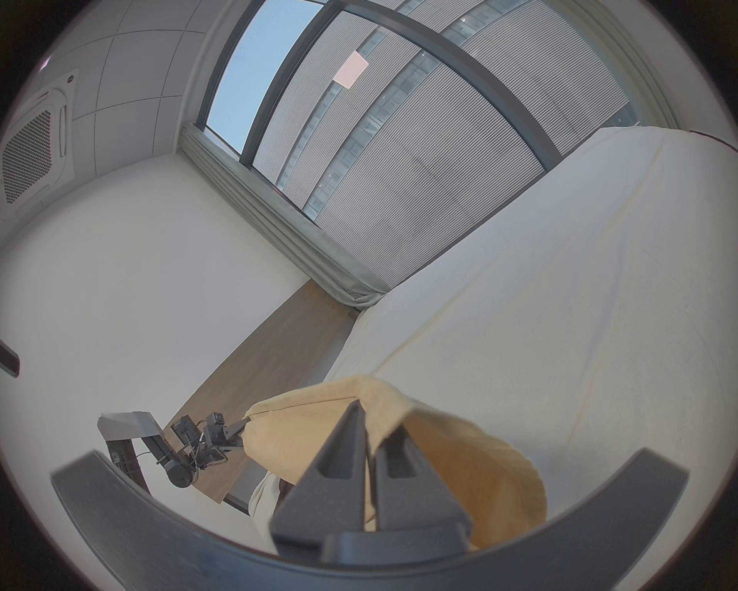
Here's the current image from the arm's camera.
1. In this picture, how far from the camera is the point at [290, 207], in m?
1.270
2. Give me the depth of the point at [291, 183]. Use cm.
130.2
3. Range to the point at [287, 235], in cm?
132.4
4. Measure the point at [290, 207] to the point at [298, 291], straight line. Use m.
0.592
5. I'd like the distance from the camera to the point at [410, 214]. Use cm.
117.3
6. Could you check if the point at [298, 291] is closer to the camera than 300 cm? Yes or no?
Yes
